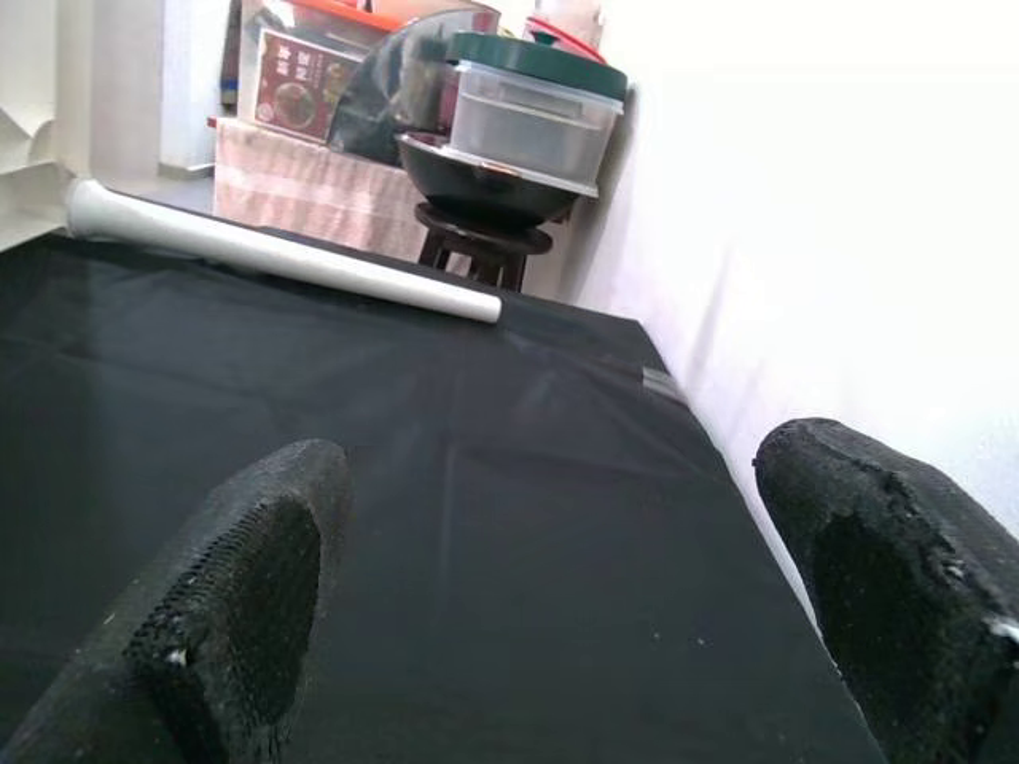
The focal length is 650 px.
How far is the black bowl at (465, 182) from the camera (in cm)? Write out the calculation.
True span ≈ 30.2 cm
Opposite edges: (400, 155), (551, 219)
Span in the image = sqrt((551 - 400)^2 + (219 - 155)^2) = 164 px
Depth = focal length * true span / span in the image = 650 * 30.2 / 164 = 119.7 cm
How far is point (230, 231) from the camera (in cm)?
59.6
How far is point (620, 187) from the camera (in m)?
1.005
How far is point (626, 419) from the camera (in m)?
0.511
